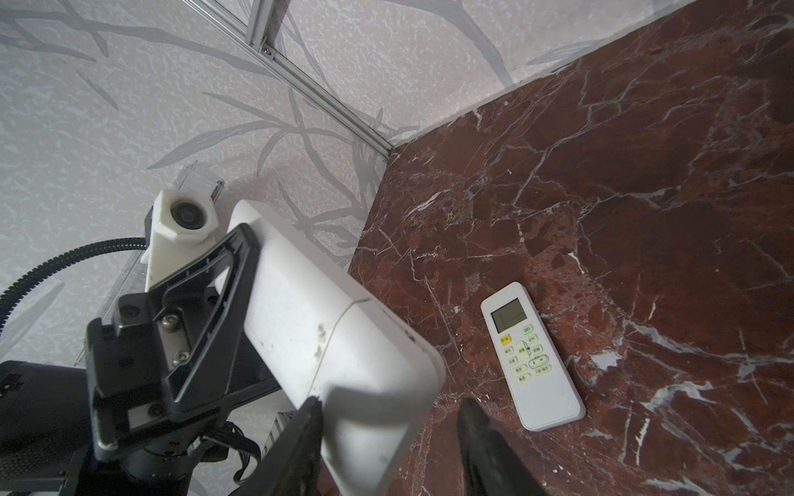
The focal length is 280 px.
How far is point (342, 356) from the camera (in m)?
0.091
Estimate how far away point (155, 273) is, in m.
0.180
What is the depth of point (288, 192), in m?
0.706
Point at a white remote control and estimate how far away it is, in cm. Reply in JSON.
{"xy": [547, 400], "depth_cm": 25.0}
